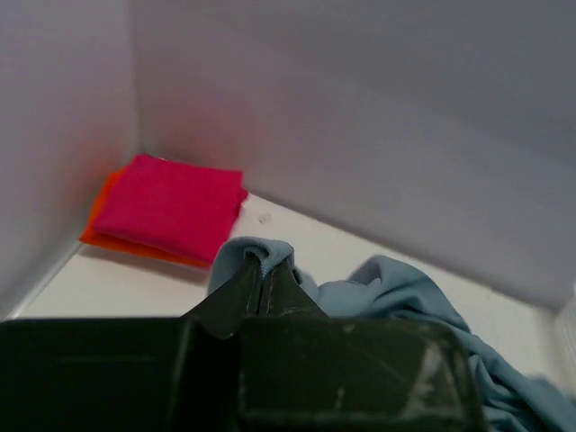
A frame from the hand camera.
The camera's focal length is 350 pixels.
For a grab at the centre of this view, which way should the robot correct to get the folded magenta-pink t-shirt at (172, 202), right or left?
left
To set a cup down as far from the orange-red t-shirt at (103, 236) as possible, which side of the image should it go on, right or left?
right
